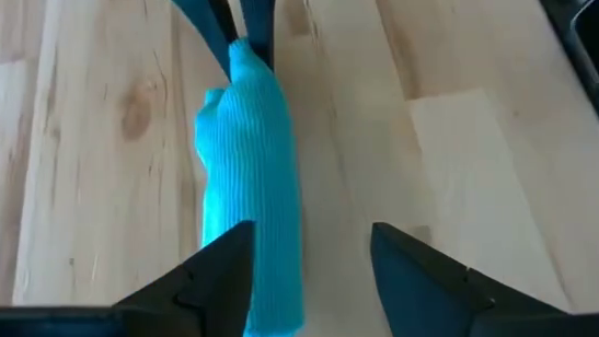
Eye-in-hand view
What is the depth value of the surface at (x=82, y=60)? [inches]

8.8 in

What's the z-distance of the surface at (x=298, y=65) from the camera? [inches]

8.4 in

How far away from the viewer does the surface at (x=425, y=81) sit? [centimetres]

20.5 cm

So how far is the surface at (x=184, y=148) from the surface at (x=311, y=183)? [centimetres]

7.4 cm

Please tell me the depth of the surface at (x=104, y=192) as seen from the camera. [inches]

7.5 in

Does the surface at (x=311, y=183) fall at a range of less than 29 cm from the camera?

yes

